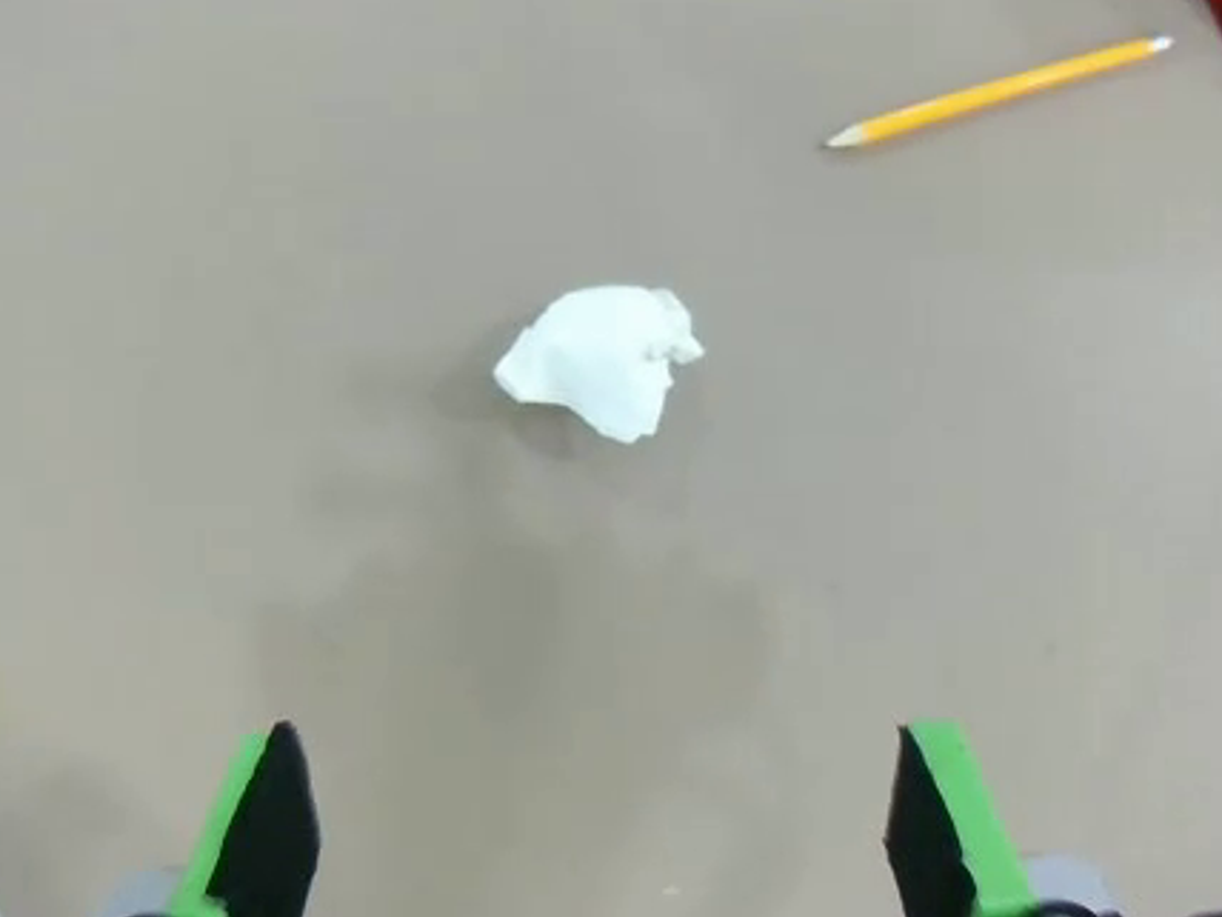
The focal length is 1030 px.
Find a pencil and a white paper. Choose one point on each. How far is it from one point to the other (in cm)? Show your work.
Pencil: at (1126, 52), depth ≈ 37.1 cm
White paper: at (601, 352), depth ≈ 30.6 cm
Difference in the image plane ≈ 25.6 cm
Depth difference = 37.1 − 30.6 = 6.5 cm
Total distance = √(difference in the image plane² + depth difference²) = √(25.6² + 6.5²) = 26.4 cm
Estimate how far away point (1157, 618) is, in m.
0.365
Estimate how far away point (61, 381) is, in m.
0.311
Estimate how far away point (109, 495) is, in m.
0.312
